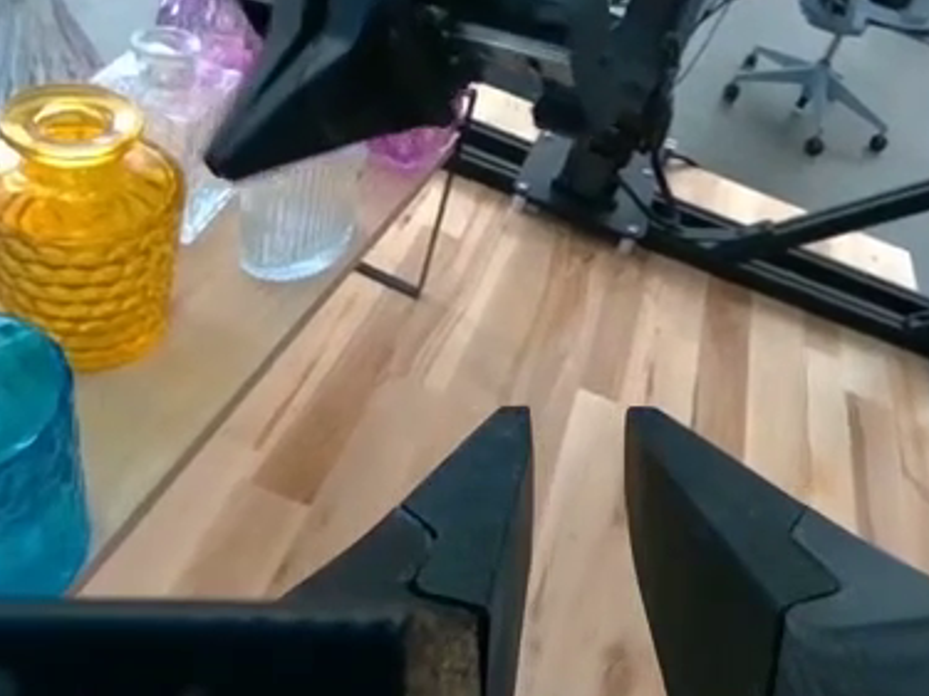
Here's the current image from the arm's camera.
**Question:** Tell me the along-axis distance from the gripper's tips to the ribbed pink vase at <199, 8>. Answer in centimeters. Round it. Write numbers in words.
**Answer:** thirty-eight centimetres

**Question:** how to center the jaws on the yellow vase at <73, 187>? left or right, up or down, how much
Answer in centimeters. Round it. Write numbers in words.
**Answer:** sixteen centimetres to the left and zero centimetres up

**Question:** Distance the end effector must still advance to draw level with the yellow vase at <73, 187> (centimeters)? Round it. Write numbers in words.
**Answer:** seventeen centimetres

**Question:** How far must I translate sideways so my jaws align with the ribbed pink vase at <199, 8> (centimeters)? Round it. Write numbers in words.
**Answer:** nineteen centimetres to the left

